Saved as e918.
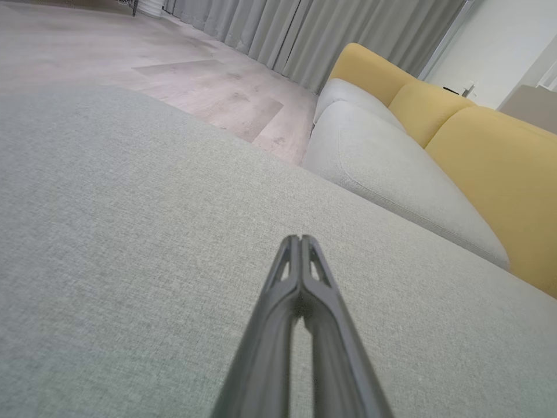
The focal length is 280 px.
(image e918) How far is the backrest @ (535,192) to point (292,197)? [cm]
85.1 cm.
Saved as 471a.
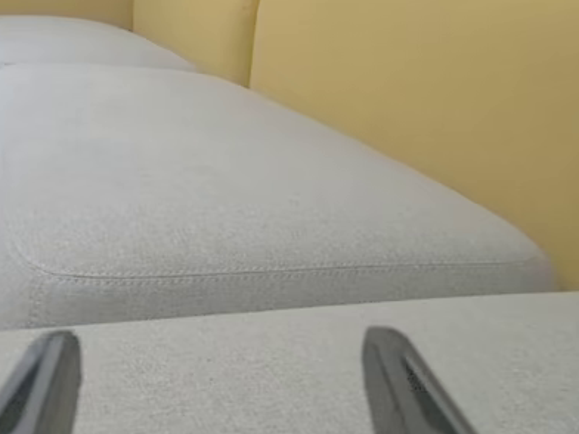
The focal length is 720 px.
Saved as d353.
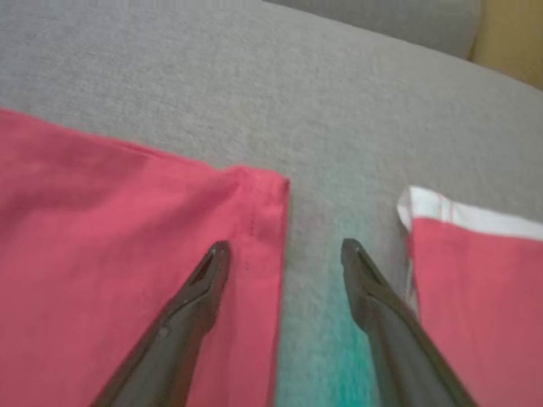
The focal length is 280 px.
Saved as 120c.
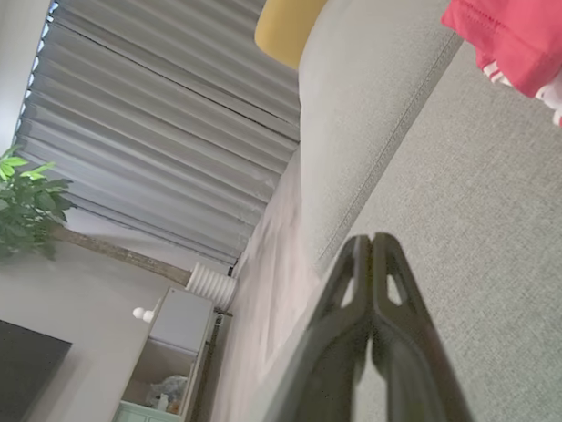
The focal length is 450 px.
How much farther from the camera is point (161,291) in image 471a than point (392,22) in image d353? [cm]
26.1 cm.
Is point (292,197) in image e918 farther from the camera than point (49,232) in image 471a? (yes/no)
No.
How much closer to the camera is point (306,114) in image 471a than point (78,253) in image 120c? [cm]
229.4 cm.
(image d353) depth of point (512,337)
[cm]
7.7 cm.
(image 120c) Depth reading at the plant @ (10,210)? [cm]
324.9 cm.
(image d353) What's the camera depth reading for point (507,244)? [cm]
9.7 cm.
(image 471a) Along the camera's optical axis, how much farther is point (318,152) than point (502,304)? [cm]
40.4 cm.
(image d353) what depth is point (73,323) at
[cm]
8.3 cm.
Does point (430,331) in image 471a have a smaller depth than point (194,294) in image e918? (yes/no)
No.
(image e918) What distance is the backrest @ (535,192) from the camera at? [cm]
76.1 cm.
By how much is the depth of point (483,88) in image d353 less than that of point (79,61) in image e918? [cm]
110.3 cm.
